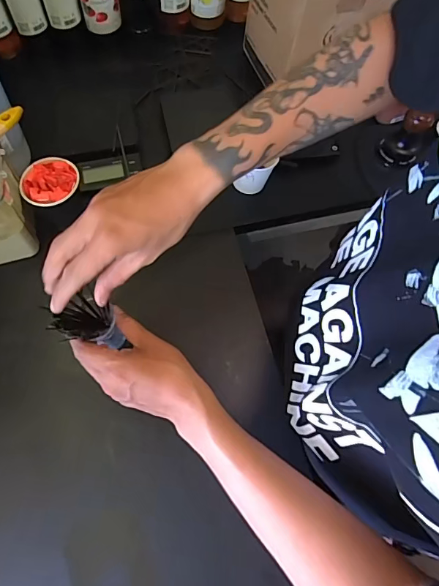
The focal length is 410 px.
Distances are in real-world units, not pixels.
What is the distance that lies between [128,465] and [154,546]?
0.083m

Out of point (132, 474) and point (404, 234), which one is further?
point (132, 474)

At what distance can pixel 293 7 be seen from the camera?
20.89 inches

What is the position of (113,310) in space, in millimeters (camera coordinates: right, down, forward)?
(-131, 14, 490)

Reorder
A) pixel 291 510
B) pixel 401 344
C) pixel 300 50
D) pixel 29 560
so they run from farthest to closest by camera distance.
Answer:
pixel 300 50 > pixel 29 560 > pixel 291 510 > pixel 401 344

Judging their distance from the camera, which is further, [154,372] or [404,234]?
[154,372]

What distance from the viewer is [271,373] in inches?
22.65

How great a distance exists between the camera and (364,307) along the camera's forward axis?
1.243 ft

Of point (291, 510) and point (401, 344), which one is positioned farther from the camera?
point (291, 510)

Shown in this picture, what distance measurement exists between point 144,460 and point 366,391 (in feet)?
1.038

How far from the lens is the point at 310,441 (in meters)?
0.478

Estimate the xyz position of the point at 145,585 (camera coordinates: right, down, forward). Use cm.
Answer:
(-8.6, 29.8, 49.7)

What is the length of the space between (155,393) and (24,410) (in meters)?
0.190

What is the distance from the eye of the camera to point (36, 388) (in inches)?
20.72

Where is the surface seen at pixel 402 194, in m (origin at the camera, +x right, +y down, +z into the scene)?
(0.157, -0.092, 0.366)

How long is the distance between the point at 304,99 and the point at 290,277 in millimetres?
1260

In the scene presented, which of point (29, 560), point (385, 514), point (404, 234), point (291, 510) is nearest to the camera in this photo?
point (404, 234)

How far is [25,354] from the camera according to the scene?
533mm

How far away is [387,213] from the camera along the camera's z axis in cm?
39.3

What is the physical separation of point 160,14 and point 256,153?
1.930 feet

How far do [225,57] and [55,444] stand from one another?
2.323 ft

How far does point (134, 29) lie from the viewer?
70.6 cm

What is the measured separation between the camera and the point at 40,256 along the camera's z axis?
57.9 cm
